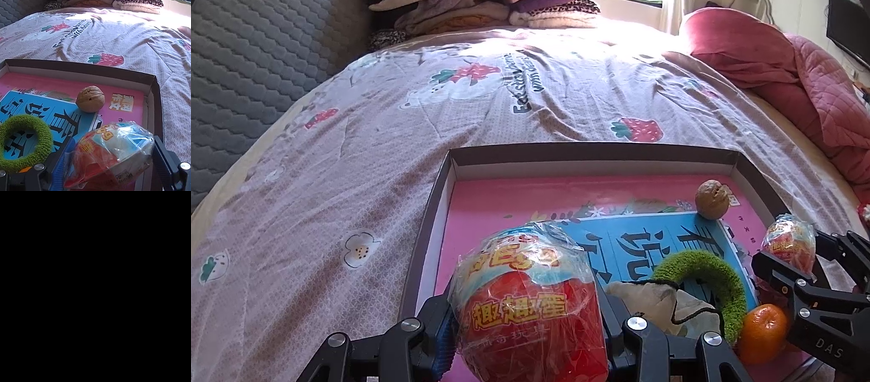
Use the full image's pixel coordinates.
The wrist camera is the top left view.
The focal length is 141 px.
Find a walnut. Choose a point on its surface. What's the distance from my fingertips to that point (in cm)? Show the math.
Where the fingertips would meet: pixel (114, 140), depth ≈ 12.9 cm
Walnut: pixel (90, 101), depth ≈ 16.0 cm
Forward = object depth - fingertip depth = 16.0 - 12.9 = 3.1 cm
Right of the fingertips ≈ -2.7 cm
Down from the fingertips ≈ -3.7 cm
Distance = sqrt(forward^2 + right^2 + down^2) = sqrt(3.1^2 + (-2.7)^2 + (-3.7)^2) = 5.5 cm
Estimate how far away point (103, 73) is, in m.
0.209
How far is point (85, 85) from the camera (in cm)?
21.0
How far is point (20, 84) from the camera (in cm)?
21.0
